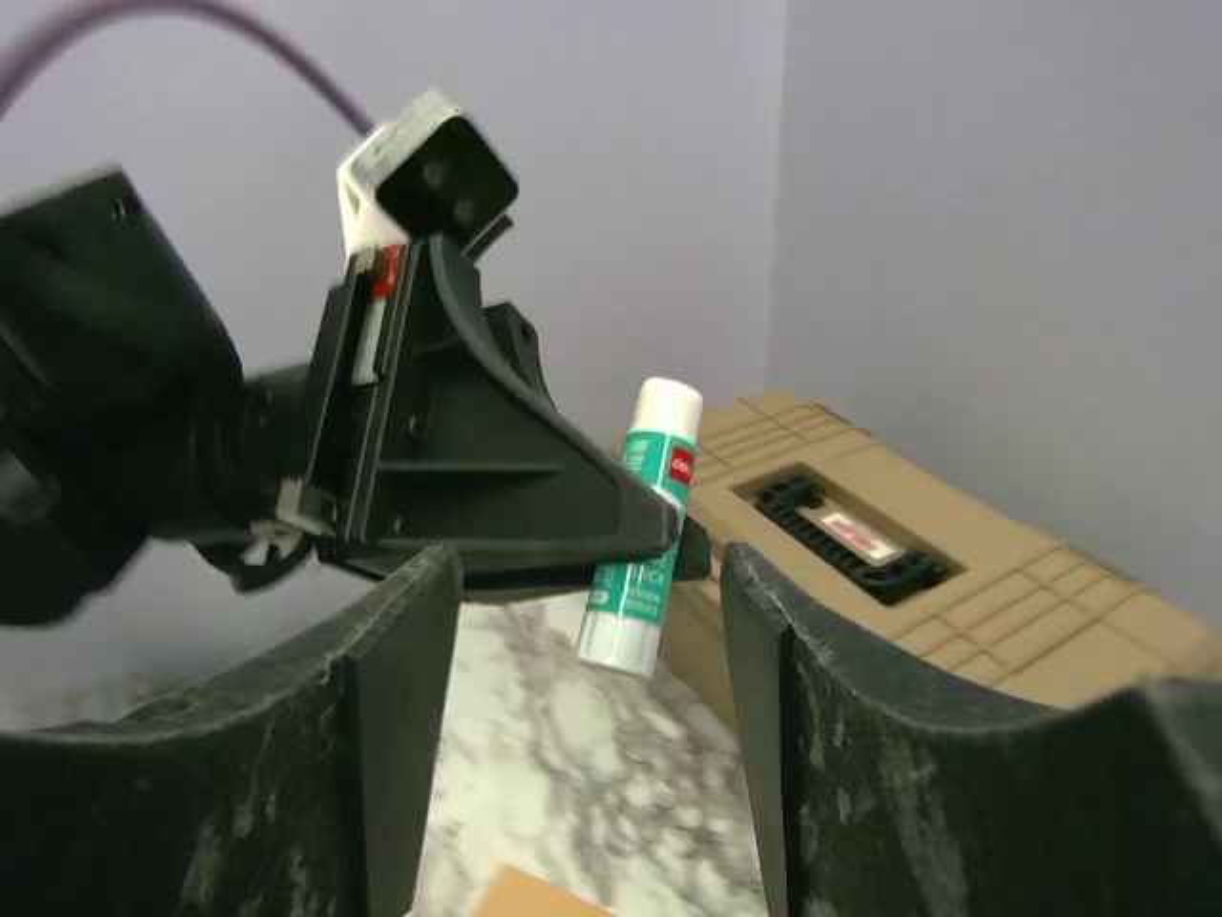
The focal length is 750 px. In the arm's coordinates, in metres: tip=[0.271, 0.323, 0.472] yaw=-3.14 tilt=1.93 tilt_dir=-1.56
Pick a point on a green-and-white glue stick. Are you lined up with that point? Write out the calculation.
Green-and-white glue stick: pixel (631, 593)
Going straight down, the gripper lands: below the picture
Error right in the picture ≈ 0.009 m
Error up in the picture ≈ 0.020 m
Picture right, in the arm's axes = (cos(yaw), sin(yaw)) = (cos(-3.14), sin(-3.14)) = (-1.000, -0.002)
Picture up, in the arm's axes = (-sin(yaw), cos(yaw)) = (0.002, -1.000)
Move = error right * picture right + error up * picture up = 0.009 * (-1.000, -0.002) + 0.020 * (0.002, -1.000) = (-0.009, -0.020) m
Target = tip + move = (0.271, 0.323) + (-0.009, -0.020) = (0.262, 0.303) m
Distance to move = sqrt((-0.009)^2 + (-0.020)^2) = 0.022 m
Lined up (within 0.02 m)? 0.022 >= 0.02, so no
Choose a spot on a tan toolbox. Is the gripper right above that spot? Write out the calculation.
Tan toolbox: pixel (1007, 606)
Going straight down, the gripper lands: below the picture
Error right in the picture ≈ 0.256 m
Error up in the picture ≈ 0.256 m
Picture right, in the arm's axes = (cos(yaw), sin(yaw)) = (cos(-3.14), sin(-3.14)) = (-1.000, -0.002)
Picture up, in the arm's axes = (-sin(yaw), cos(yaw)) = (0.002, -1.000)
Move = error right * picture right + error up * picture up = 0.256 * (-1.000, -0.002) + 0.256 * (0.002, -1.000) = (-0.255, -0.257) m
Target = tip + move = (0.271, 0.323) + (-0.255, -0.257) = (0.016, 0.066) m
Distance to move = sqrt((-0.255)^2 + (-0.257)^2) = 0.362 m
Lined up (within 0.02 m)? 0.362 >= 0.02, so no
